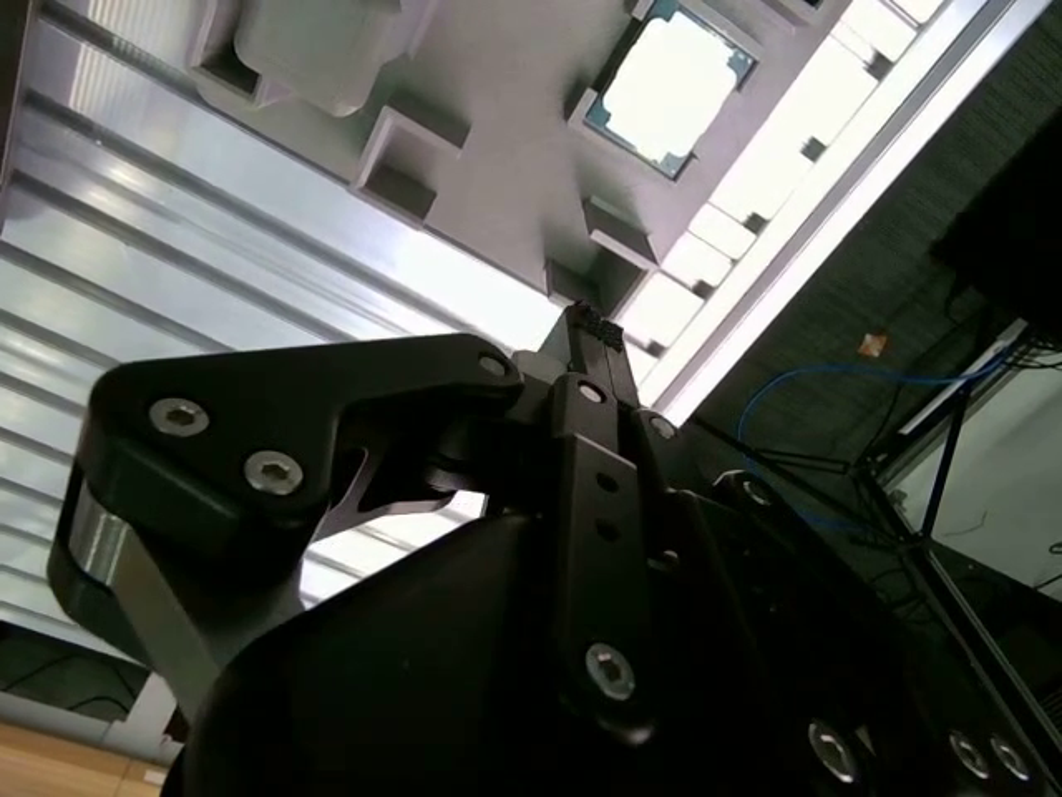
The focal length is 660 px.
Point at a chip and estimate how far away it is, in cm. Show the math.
Position in the image: (674, 78)
Edge pixels: (622, 58), (714, 118)
Size in pixels = sqrt((714 - 622)^2 + (118 - 58)^2) = 110 px
Physical size: about 4.4 cm
Depth = focal length * physical size / size in pixels = 660 * 4.4 / 110 = 26.4 cm
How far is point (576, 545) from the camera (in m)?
0.081
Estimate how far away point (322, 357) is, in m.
0.098
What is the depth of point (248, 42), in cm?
14.2
